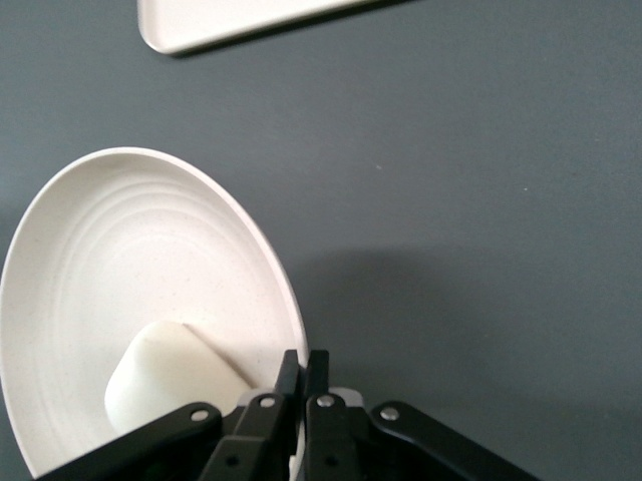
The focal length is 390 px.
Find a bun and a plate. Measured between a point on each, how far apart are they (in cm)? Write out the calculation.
Bun: at (166, 376), depth ≈ 18.7 cm
Plate: at (120, 262), depth ≈ 22.1 cm
Difference across the image ≈ 6.7 cm
Depth difference = 22.1 − 18.7 = 3.4 cm
Straight-line distance = √(difference across the image² + depth difference²) = √(6.7² + 3.4²) = 7.5 cm
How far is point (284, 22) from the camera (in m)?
0.33
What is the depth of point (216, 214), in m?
0.19
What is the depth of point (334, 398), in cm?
12.1
